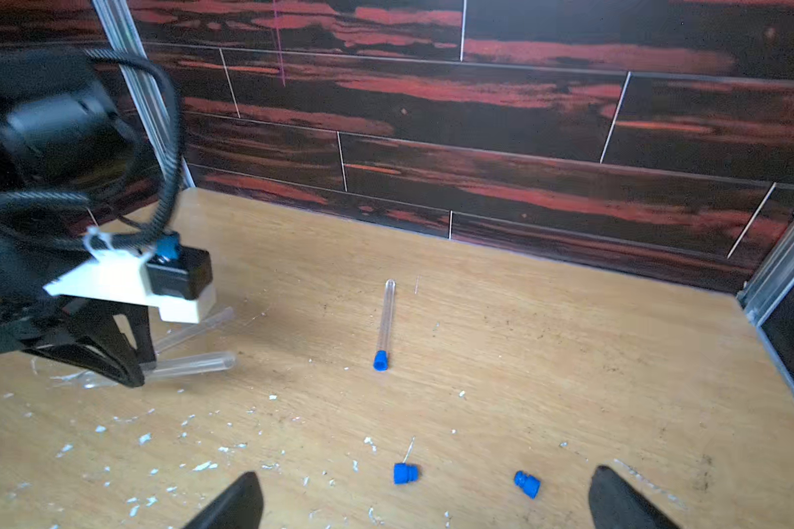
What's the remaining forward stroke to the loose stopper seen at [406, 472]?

0.13m

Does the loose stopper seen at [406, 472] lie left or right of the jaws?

left

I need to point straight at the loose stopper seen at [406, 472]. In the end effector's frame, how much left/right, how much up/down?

left: 0.01m, down: 0.17m

